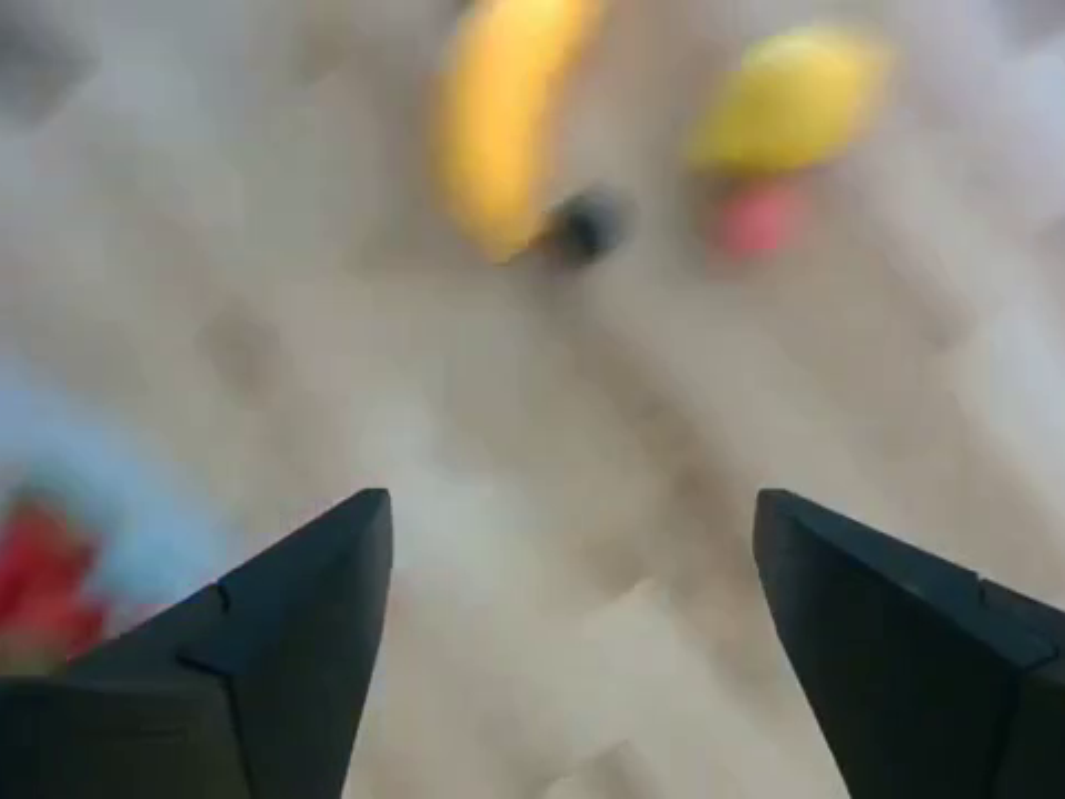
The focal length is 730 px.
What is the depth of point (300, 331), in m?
0.270
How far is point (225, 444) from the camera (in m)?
0.272
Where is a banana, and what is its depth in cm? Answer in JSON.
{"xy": [520, 36], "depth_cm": 23.4}
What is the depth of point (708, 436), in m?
0.265
